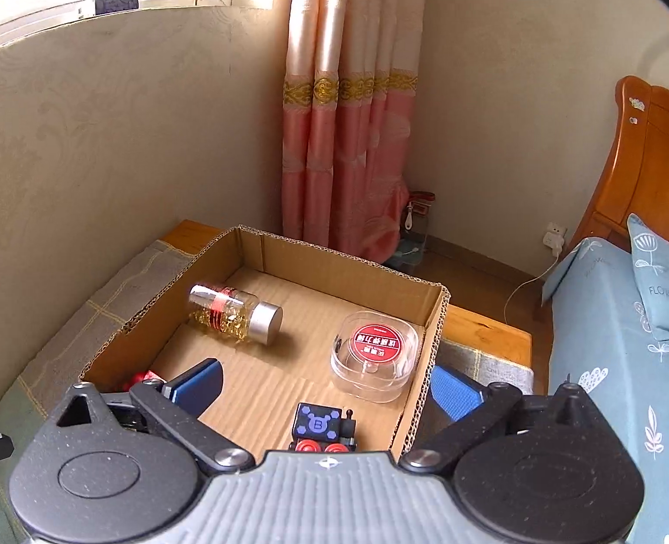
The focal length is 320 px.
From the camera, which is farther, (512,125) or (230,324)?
(512,125)

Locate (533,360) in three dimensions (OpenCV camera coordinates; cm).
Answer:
(69.8, 29.9, 94.6)

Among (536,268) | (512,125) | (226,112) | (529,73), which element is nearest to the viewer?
(226,112)

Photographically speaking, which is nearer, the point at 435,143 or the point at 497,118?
the point at 497,118

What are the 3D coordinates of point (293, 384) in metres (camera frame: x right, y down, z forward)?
(-0.038, 0.103, 0.284)

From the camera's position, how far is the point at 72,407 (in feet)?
0.207

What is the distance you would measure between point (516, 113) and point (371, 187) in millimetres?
637

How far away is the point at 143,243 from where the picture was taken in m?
0.449

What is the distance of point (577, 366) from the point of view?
0.651 meters

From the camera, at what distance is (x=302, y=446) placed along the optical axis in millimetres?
215

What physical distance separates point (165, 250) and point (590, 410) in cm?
50.1

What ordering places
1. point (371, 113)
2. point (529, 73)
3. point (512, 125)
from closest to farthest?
point (371, 113) < point (529, 73) < point (512, 125)

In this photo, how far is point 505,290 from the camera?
4.119 feet

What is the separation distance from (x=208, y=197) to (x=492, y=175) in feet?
3.395

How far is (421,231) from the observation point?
1181 millimetres

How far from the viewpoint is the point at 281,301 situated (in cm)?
36.9

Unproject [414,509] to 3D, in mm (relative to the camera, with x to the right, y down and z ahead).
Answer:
(13, 39, 41)

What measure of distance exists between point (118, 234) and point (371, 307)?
1.220 ft

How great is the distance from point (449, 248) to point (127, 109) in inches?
51.13

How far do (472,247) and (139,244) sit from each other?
1.268 m

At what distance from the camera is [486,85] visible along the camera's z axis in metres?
0.927

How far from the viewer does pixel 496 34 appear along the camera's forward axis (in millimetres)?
790

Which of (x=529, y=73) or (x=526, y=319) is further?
(x=526, y=319)
